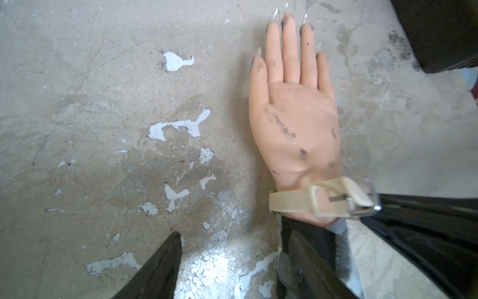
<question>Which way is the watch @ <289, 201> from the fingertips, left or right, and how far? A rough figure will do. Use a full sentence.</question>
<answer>Centering the tool tip on the watch @ <289, 201> calls for a sideways translation of 4 cm to the right.</answer>
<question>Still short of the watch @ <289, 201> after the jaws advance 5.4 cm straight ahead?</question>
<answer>Nope</answer>
